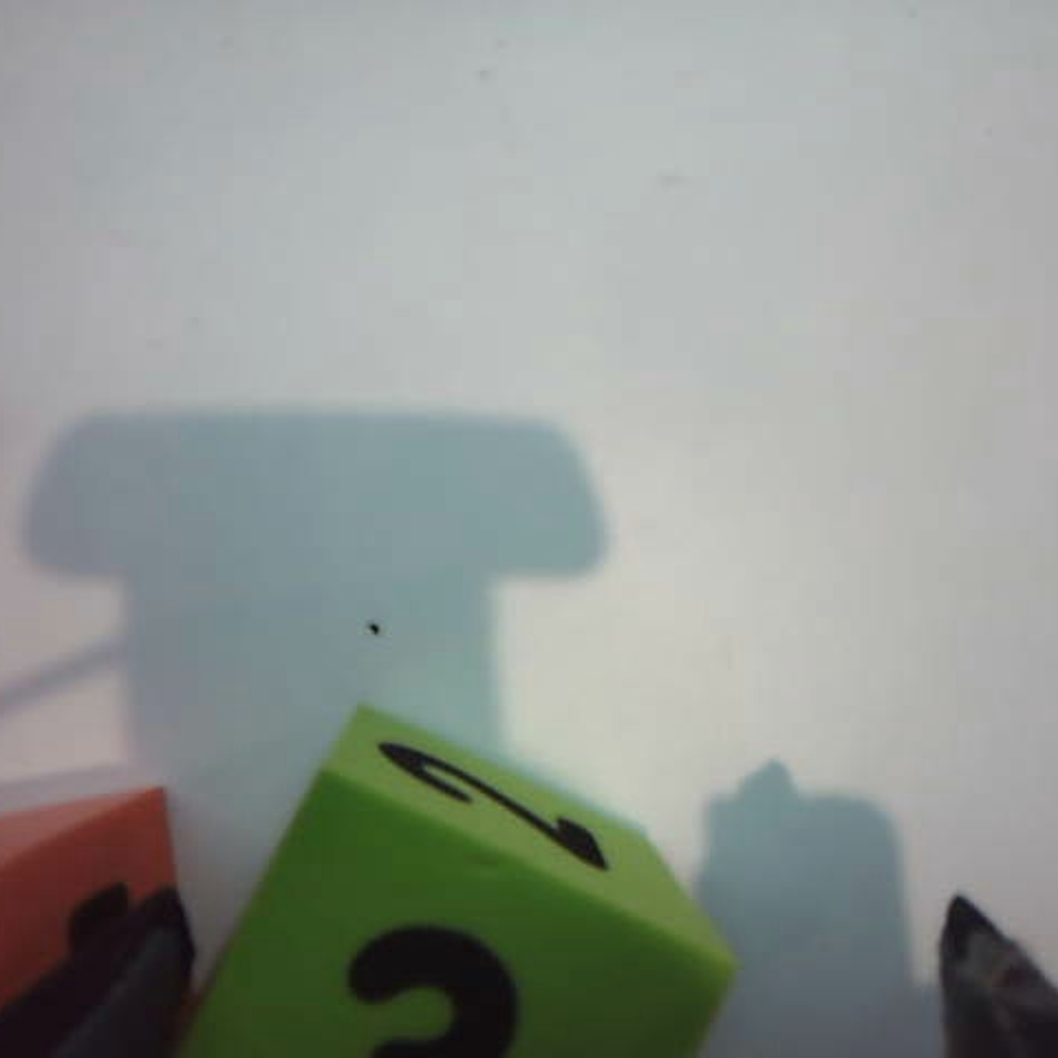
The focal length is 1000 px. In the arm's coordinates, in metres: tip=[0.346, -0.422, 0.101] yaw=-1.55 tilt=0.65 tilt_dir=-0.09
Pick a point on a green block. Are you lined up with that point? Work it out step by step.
Green block: pixel (463, 926)
Where the gripper would land if it went straight down: (560, 917)
Gap right in the image ~ -0.009 m
Gap up in the image ~ -0.001 m
Image right, in the arm's axes = (cos(yaw), sin(yaw)) = (cos(-1.55), sin(-1.55)) = (0.021, -1.000)
Image up, in the arm's axes = (-sin(yaw), cos(yaw)) = (1.000, 0.021)
Move = gap right * image right + gap up * image up = -0.009 * (0.021, -1.000) + (-0.001) * (1.000, 0.021) = (-0.001, 0.009) m
New position = tip + move = (0.346, -0.422) + (-0.001, 0.009) = (0.345, -0.413) m
Distance to move = sqrt((-0.001)**2 + 0.009**2) = 0.009 m
Lined up (within 0.02 m)? 0.009 < 0.02, so yes
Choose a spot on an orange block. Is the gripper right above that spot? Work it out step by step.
Orange block: pixel (45, 882)
Where the gripper would land if it went straight down: (560, 917)
Gap right in the image ~ -0.056 m
Gap up in the image ~ 0.000 m
Image right, in the arm's axes = (cos(yaw), sin(yaw)) = (cos(-1.55), sin(-1.55)) = (0.021, -1.000)
Image up, in the arm's axes = (-sin(yaw), cos(yaw)) = (1.000, 0.021)
Move = gap right * image right + gap up * image up = -0.056 * (0.021, -1.000) + 0.000 * (1.000, 0.021) = (-0.001, 0.056) m
New position = tip + move = (0.346, -0.422) + (-0.001, 0.056) = (0.345, -0.366) m
Distance to move = sqrt((-0.001)**2 + 0.056**2) = 0.056 m
Lined up (within 0.02 m)? 0.056 >= 0.02, so no
